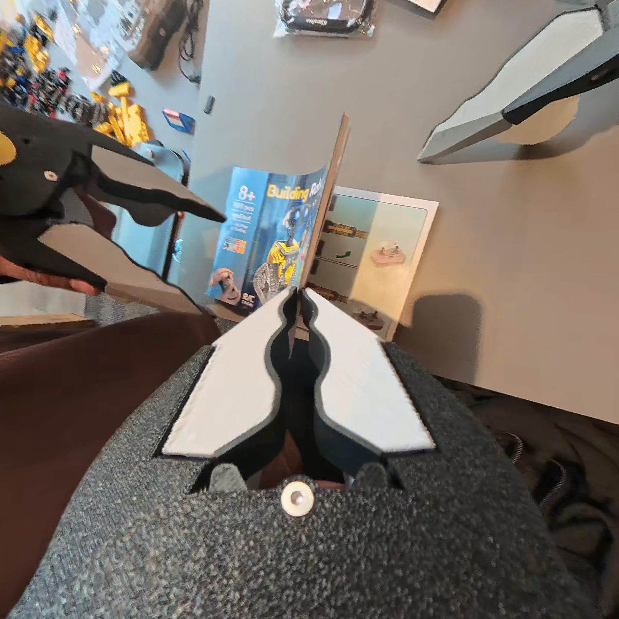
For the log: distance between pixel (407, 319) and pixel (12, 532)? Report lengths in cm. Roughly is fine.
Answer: Around 27 centimetres.
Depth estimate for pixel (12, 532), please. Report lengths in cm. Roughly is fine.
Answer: Around 13 centimetres.
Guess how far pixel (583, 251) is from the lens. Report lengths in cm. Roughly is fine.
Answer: Around 19 centimetres.
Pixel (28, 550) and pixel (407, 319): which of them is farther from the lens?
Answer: Pixel (407, 319).
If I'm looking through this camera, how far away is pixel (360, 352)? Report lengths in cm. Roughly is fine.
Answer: Around 9 centimetres.
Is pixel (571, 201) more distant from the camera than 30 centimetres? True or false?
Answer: False.
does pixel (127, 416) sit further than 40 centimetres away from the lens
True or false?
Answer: False.
